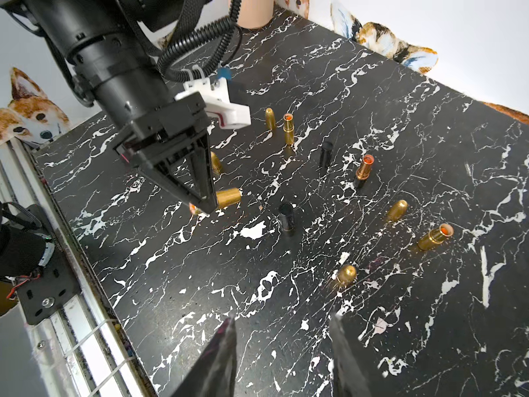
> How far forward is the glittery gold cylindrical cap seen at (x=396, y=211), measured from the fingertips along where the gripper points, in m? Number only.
0.229
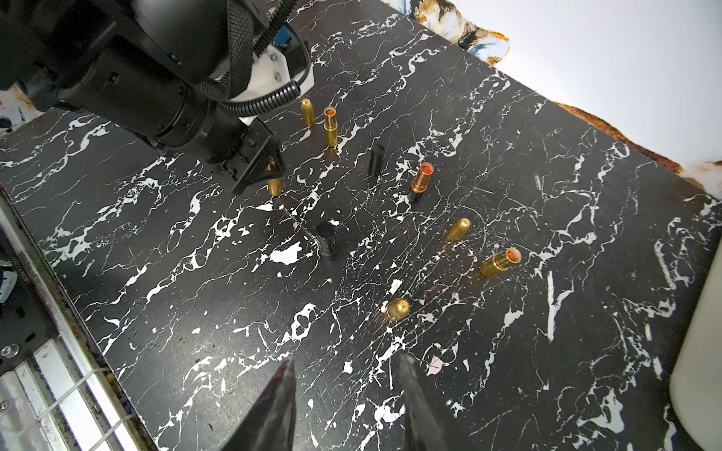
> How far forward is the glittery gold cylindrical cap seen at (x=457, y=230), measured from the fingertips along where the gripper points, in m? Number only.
0.224
